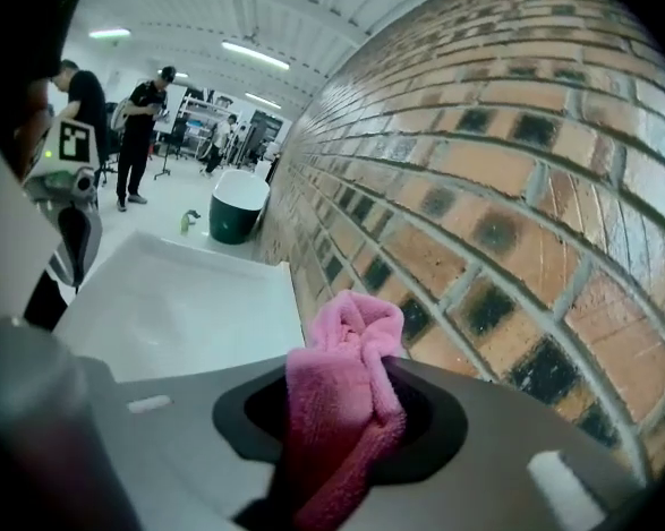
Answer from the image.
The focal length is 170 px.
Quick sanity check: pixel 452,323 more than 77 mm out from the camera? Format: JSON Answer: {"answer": true}
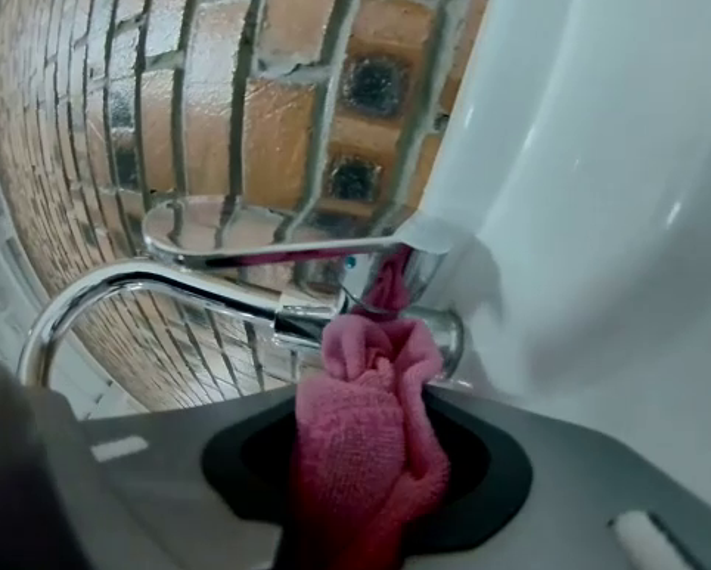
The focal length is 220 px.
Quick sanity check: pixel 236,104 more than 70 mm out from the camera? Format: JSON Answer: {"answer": true}
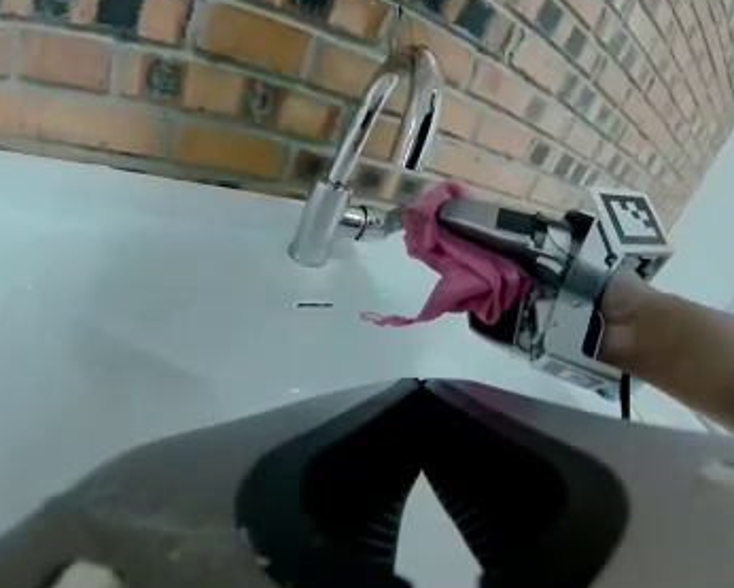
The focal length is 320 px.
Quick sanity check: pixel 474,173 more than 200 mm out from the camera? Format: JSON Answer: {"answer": true}
